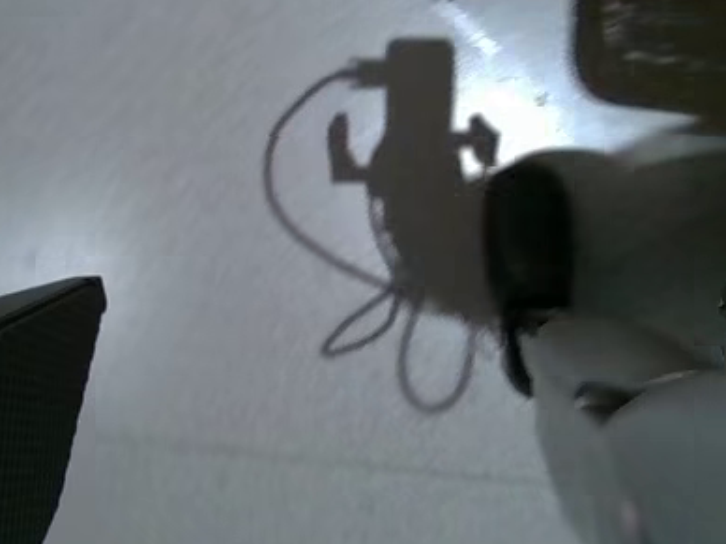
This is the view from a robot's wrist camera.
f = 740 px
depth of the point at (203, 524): 0.59 meters
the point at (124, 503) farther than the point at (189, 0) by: 0.08 meters
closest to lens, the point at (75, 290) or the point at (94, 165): the point at (75, 290)
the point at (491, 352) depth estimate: 0.54 meters
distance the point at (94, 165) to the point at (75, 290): 0.48 meters
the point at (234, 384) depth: 0.56 meters
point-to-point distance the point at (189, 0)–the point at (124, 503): 0.40 meters
